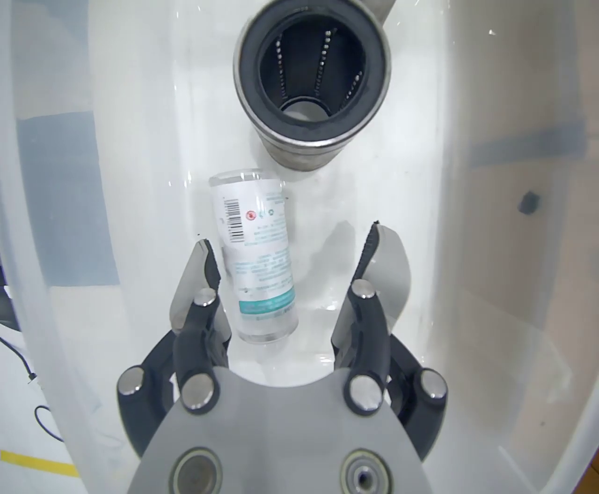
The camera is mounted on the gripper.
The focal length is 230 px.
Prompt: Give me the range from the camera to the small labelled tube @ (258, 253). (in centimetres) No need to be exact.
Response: I'd say 11 centimetres.

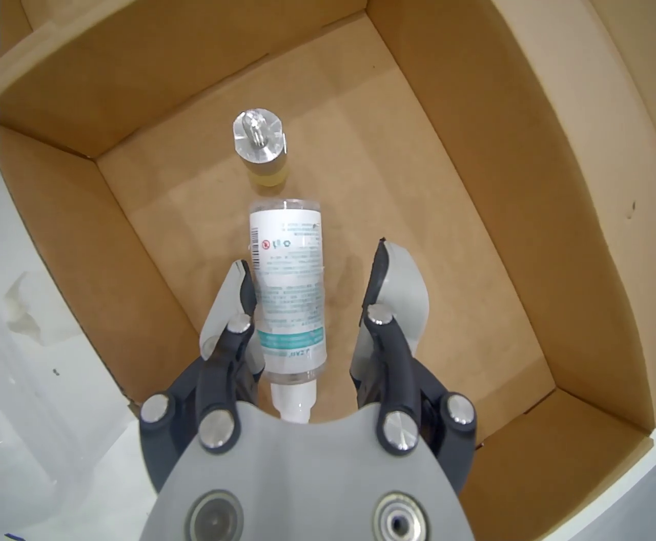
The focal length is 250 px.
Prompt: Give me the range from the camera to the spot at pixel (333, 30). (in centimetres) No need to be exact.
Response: I'd say 15 centimetres.

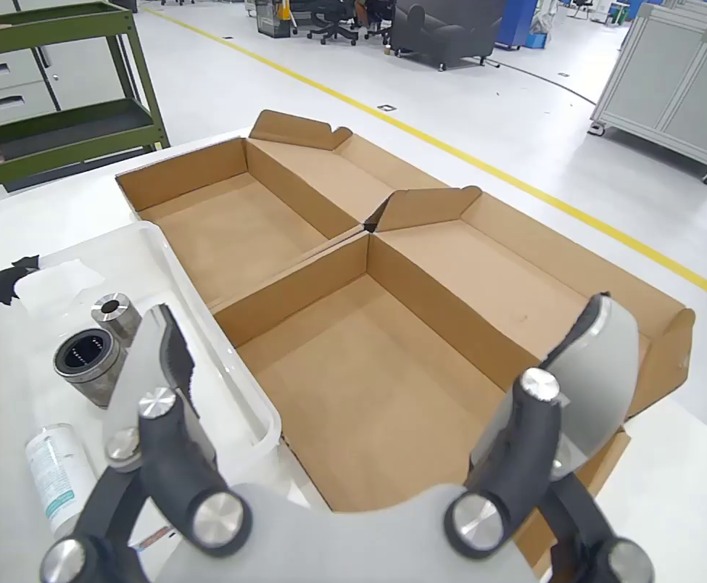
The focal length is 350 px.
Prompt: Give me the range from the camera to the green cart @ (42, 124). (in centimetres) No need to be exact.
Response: I'd say 110 centimetres.

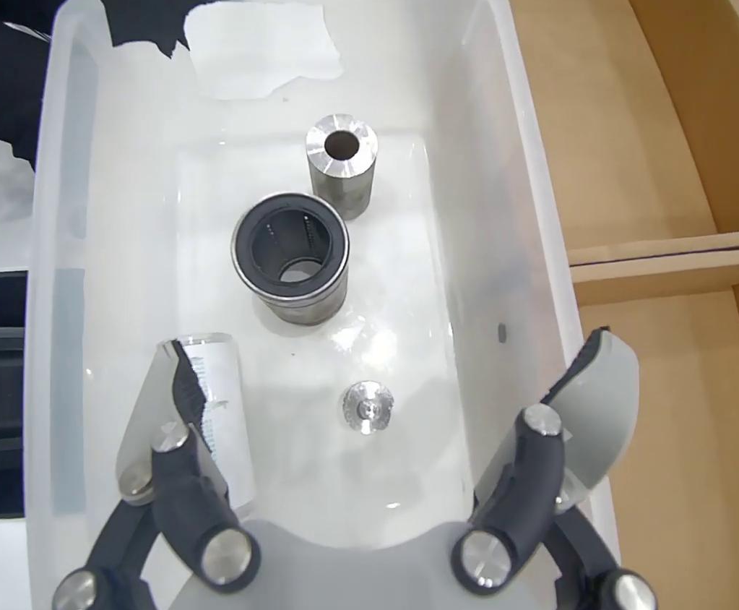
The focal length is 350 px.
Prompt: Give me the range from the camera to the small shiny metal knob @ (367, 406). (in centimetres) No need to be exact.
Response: I'd say 21 centimetres.

